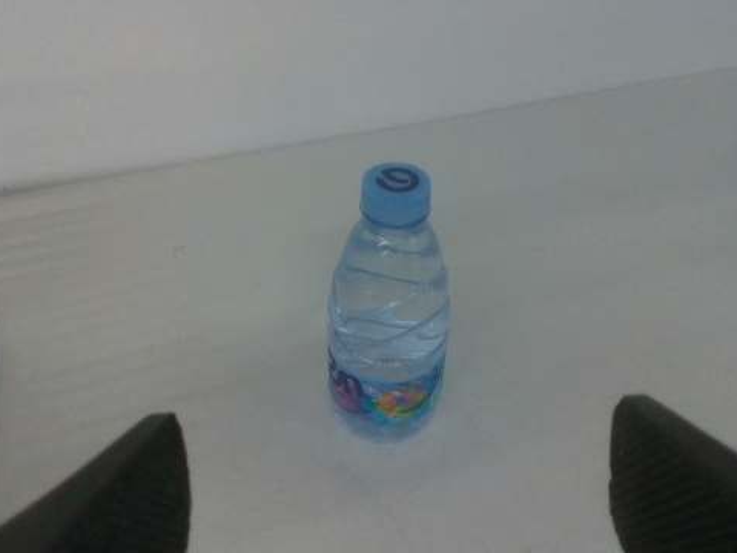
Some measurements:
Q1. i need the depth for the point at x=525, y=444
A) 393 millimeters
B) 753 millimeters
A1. A

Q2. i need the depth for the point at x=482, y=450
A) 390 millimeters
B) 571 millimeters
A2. A

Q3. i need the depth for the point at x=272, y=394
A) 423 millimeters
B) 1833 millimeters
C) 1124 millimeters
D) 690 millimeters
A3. A

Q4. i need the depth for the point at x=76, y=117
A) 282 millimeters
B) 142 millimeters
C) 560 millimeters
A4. C

